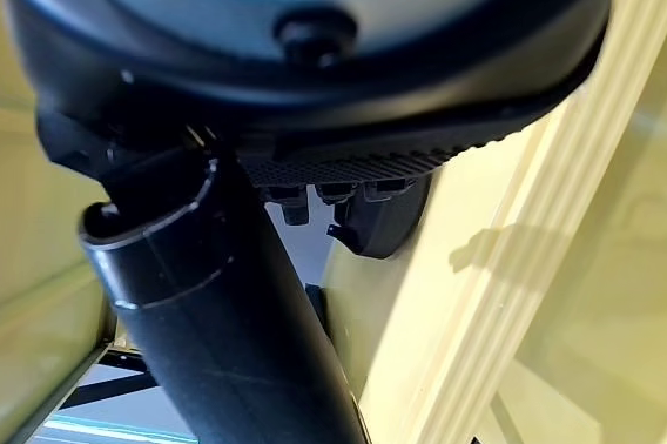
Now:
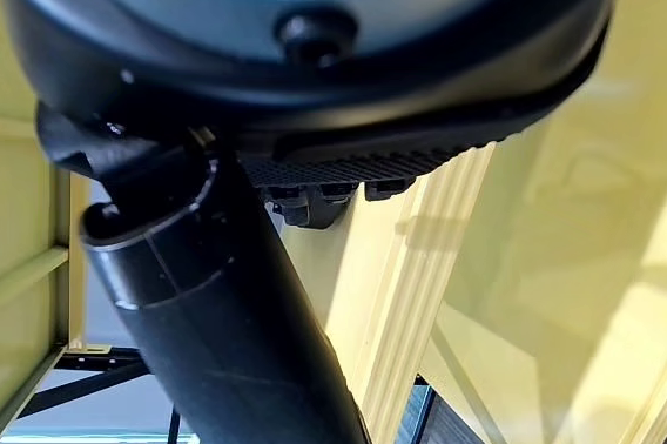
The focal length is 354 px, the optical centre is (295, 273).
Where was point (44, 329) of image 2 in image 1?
[93, 325]
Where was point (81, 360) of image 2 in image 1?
[123, 358]
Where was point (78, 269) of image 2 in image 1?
hidden
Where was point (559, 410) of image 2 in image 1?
out of view
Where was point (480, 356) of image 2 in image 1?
[534, 410]
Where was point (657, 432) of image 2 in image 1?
out of view
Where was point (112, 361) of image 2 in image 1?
hidden
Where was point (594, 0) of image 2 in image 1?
on the gripper
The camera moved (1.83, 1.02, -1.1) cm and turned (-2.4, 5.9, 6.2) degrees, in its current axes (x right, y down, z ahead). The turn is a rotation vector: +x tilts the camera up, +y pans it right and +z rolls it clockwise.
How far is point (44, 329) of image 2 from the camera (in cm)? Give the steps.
Match in image 1: (93, 325)
Lens distortion: small
Without the rotation = (93, 325) rotated by (2.4, -5.9, -6.2) degrees = (50, 338)
Shift in y = 338 - 329 = 9 px, too small to triangulate
Depth by eye ≈ 61.3 cm
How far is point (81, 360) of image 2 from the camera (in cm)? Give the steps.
Match in image 1: (123, 358)
Lens distortion: small
Without the rotation = (123, 358) rotated by (2.4, -5.9, -6.2) degrees = (88, 368)
Shift in y = 368 - 360 = 8 px, too small to triangulate
Depth by eye ≈ 67.8 cm
